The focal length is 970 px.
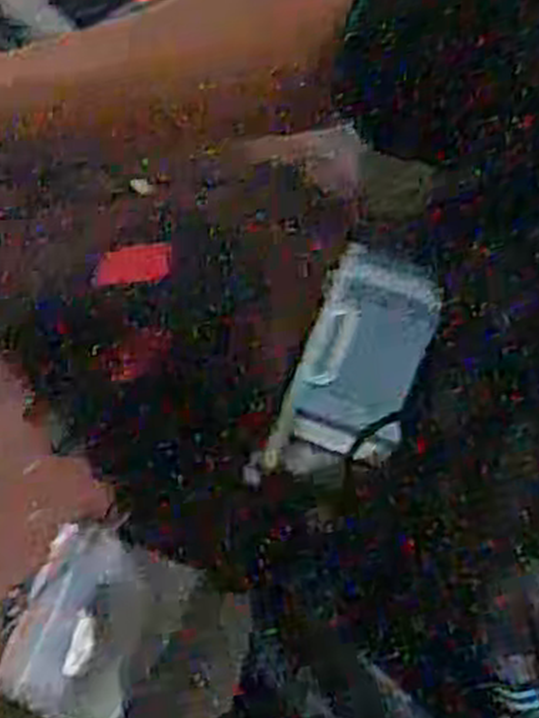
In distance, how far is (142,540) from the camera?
0.68 m

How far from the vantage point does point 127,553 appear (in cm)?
67.8

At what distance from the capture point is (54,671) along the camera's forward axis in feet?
2.09

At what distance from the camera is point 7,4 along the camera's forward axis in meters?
0.99

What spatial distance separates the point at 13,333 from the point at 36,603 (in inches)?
7.58

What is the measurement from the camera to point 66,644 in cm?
64.4

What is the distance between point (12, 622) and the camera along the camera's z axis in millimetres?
645

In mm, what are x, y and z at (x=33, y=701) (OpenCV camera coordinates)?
(-148, 211, 628)

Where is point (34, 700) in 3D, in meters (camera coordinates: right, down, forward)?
(-0.147, 0.210, 0.628)

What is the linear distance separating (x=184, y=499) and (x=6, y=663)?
155mm

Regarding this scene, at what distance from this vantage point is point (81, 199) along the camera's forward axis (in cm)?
70.0

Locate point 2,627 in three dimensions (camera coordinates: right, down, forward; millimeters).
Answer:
(-173, 171, 642)

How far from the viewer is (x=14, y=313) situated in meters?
0.71

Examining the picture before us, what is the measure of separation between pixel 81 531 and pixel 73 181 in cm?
24.6

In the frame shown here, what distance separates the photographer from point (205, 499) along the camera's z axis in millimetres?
699
